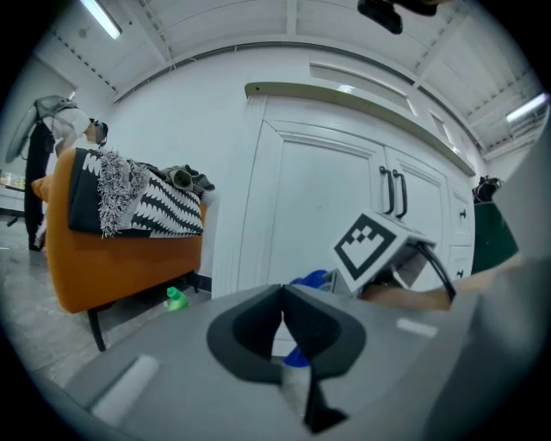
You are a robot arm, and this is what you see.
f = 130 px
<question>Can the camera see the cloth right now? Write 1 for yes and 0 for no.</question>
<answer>1</answer>
